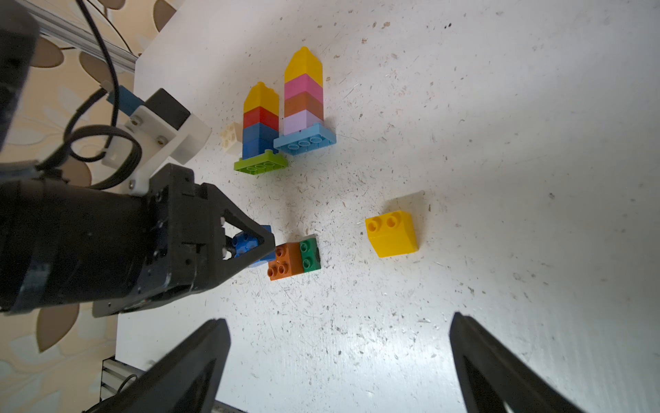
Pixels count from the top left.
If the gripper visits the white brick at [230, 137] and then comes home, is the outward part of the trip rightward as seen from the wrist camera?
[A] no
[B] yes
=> [A]
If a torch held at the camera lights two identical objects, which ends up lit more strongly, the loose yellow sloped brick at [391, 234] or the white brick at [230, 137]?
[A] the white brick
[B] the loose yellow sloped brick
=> [B]
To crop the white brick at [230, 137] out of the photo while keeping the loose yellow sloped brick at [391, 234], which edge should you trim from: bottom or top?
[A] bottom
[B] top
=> [B]
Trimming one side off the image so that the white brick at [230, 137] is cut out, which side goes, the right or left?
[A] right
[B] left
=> [B]
